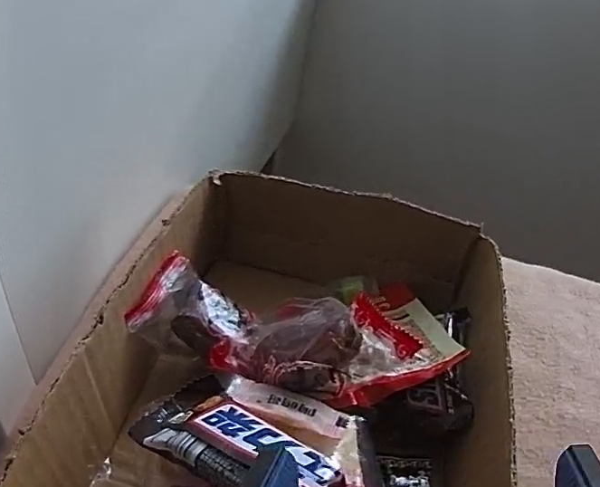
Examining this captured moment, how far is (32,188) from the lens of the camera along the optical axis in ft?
0.80

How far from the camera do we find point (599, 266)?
0.82m

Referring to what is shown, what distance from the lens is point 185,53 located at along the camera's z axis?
383 mm

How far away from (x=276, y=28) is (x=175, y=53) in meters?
0.25

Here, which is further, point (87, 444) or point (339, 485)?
point (87, 444)

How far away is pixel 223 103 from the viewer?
500mm

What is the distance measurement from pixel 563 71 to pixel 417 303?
549mm

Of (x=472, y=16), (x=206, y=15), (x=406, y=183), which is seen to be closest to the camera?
(x=206, y=15)

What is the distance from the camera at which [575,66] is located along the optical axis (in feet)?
2.20

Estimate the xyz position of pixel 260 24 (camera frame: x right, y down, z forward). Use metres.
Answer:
(-0.047, -0.217, 0.526)

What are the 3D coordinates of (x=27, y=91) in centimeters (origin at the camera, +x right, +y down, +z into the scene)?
(-12.3, -6.8, 21.9)

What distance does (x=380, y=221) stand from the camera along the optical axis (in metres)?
0.31

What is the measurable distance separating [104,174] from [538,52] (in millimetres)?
604

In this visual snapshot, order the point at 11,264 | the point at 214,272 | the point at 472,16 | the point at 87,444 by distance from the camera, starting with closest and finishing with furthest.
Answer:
the point at 87,444 → the point at 11,264 → the point at 214,272 → the point at 472,16

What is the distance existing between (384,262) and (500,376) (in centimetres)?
11.9

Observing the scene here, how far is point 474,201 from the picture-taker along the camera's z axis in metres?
0.82

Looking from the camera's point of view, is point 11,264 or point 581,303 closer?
point 11,264

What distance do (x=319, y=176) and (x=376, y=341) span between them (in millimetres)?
656

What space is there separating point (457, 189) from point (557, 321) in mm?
509

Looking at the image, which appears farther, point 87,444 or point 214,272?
point 214,272

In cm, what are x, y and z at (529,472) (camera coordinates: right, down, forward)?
(11.1, 11.3, 24.2)

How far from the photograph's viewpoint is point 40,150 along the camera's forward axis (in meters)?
0.24

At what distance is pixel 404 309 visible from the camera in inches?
11.96
